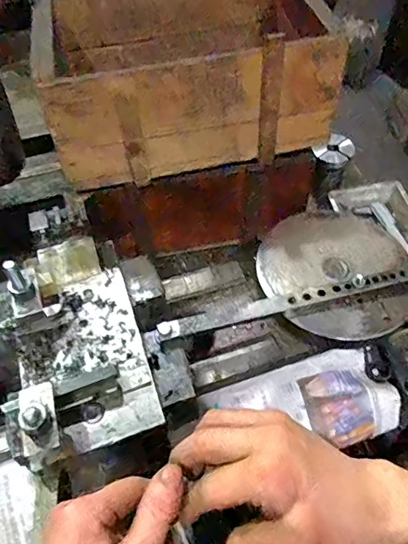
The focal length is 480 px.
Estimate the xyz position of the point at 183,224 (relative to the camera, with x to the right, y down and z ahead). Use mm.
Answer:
(-32, -73, 726)

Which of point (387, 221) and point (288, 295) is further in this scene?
point (387, 221)

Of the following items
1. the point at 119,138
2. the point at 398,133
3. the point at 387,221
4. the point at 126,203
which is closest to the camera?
the point at 119,138

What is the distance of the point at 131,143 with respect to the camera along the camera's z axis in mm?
577

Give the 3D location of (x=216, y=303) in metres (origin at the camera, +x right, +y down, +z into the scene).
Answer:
(0.016, 0.040, 0.602)

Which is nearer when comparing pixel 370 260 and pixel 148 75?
pixel 148 75

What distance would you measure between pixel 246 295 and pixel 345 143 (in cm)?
36.9

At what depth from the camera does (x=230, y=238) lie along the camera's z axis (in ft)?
2.47

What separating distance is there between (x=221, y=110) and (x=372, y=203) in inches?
14.20

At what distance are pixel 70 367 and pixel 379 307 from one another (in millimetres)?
338

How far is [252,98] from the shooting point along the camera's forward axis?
1.843 ft

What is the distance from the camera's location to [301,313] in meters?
0.53

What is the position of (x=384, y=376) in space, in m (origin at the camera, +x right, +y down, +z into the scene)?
(0.242, 0.140, 0.640)

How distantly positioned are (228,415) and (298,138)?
426 mm

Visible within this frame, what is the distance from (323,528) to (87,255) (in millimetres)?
406

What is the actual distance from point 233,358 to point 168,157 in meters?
0.27

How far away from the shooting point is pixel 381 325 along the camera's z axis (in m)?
0.53

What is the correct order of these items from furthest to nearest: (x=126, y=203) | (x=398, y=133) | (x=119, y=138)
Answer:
(x=398, y=133) > (x=126, y=203) > (x=119, y=138)

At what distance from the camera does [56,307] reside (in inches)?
18.20

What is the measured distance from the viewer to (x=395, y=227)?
0.76 m

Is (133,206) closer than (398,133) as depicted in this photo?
Yes

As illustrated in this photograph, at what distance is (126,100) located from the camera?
538 millimetres

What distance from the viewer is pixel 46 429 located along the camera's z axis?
36.7cm
